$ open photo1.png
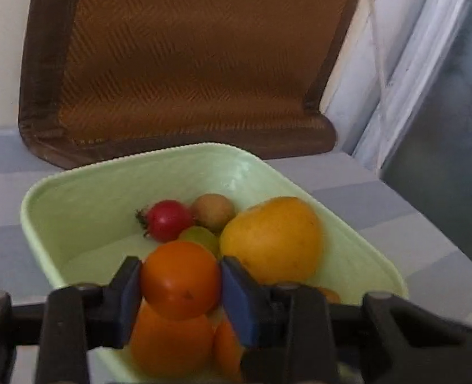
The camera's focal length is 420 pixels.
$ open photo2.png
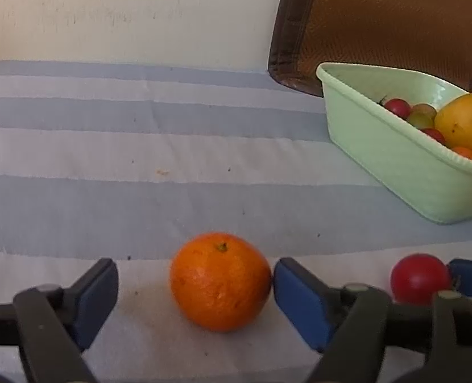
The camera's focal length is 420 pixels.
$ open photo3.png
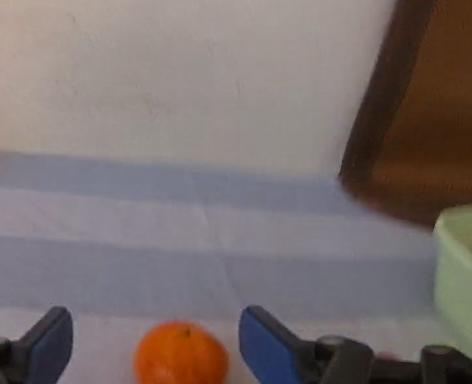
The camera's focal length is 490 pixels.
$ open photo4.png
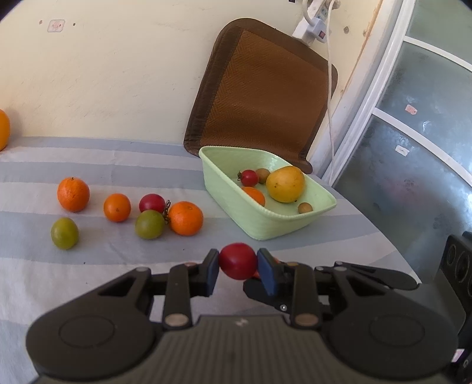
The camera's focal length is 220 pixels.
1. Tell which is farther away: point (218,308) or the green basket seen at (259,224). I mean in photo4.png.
the green basket seen at (259,224)
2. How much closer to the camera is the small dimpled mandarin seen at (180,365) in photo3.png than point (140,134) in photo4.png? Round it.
23 centimeters
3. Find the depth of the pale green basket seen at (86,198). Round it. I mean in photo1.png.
about 23 centimeters
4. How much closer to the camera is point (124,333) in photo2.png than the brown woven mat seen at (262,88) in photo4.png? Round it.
29 centimeters
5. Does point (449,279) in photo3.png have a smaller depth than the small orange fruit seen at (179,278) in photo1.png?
no
